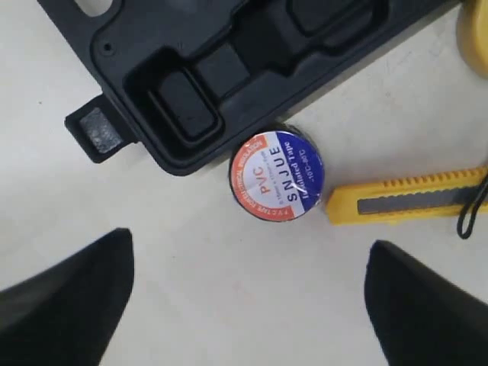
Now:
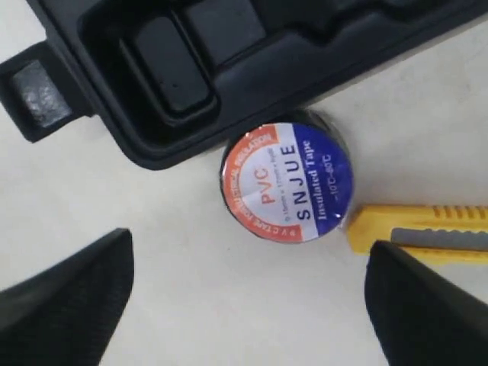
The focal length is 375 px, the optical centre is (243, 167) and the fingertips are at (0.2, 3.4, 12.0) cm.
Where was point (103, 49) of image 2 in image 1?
[139, 97]
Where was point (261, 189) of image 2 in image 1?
[260, 182]
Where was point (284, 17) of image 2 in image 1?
[261, 62]
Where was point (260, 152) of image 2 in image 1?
[255, 154]
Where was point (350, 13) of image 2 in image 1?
[302, 54]
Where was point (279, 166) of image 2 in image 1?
[270, 164]
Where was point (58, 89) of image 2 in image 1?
[113, 126]
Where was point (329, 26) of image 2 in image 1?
[289, 64]
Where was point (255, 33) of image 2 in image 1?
[243, 74]
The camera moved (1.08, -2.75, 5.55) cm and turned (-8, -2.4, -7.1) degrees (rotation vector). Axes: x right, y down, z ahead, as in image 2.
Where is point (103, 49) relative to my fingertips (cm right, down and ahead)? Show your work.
In image 1: (139, 97)
Lens distortion: small
Corrected for the turn = (139, 97) rotated by (8, 2.4, 7.1) degrees = (165, 30)
Disparity in x = 165 − 103 = 62 px
Pixels from centre = 165 − 243 = -78 px
Depth = (focal length × move right − pixels from centre × move ahead) / disparity = (375 × 1.08 − (-78) × 5.55) / 62 = (405 − (-432.9)) / 62 = 837.9 / 62 = 13.5 cm
Right of the camera = (x − centre x) × depth / focal length = (103 − 243) × 13.5 / 375 = -5.0 cm
Down from the camera = (y − centre y) × depth / focal length = (49 − 167) × 13.5 / 375 = -4.2 cm
From the fingertips = (right, down, depth) − fingertips = (-5.0, -4.2, 13.5) − (0.2, 3.4, 12.0) = (-5.2, -7.6, 1.5) cm
Would the fingertips close on that exact spot? no
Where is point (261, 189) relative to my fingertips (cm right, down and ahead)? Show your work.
In image 1: (260, 182)
Lens distortion: small
Corrected for the turn = (260, 182) rotated by (8, 2.4, 7.1) degrees = (277, 133)
Disparity in y = 133 − 189 = -56 px
Pixels from centre = 133 − 167 = -34 px
Depth = (focal length × move down − pixels from centre × move ahead) / disparity = (375 × (-2.75) − (-34) × 5.55) / (-56) = (-1031.25 − (-188.7)) / (-56) = -842.55 / (-56) = 15.0 cm
Right of the camera = (x − centre x) × depth / focal length = (261 − 243) × 15.0 / 375 = 0.7 cm
Down from the camera = (y − centre y) × depth / focal length = (189 − 167) × 15.0 / 375 = 0.9 cm
From the fingertips = (right, down, depth) − fingertips = (0.7, 0.9, 15.0) − (0.2, 3.4, 12.0) = (0.5, -2.5, 3.0) cm
Would the fingertips close on that exact spot? no
